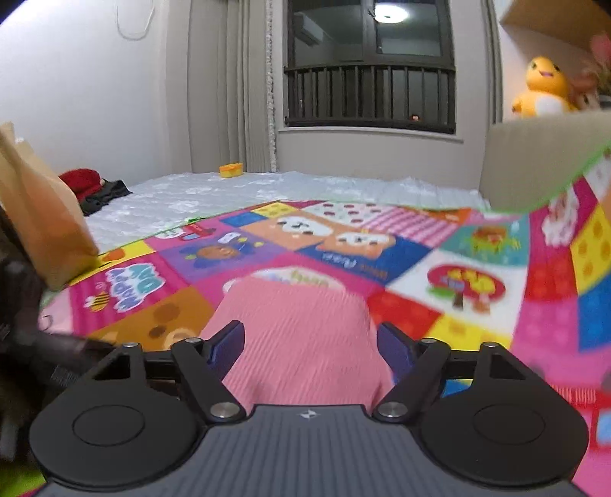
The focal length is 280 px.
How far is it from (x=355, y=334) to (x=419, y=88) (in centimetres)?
222.3

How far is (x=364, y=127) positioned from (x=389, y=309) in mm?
2033

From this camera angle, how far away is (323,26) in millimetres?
1773

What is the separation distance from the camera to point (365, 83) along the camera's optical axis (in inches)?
74.69

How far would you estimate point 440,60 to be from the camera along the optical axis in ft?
5.048

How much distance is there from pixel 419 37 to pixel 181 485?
2.445 m

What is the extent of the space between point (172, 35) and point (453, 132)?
2.217 metres

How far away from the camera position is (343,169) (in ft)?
6.992

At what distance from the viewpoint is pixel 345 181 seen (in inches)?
46.49

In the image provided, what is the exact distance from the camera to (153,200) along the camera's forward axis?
3.368 feet

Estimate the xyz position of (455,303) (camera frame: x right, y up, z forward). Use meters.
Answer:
(0.194, -0.058, 0.341)

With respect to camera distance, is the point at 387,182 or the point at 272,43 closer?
the point at 387,182

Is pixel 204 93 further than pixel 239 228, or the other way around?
pixel 204 93

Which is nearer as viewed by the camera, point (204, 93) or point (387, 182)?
point (387, 182)

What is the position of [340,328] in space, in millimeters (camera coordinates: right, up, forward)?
(24, -53, 215)

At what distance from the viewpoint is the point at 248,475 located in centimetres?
3.7

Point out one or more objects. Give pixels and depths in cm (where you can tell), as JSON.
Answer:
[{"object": "small orange tub", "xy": [230, 169], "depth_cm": 134.5}, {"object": "tan paper bag", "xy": [42, 214]}]

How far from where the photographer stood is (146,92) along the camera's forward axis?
4.822ft
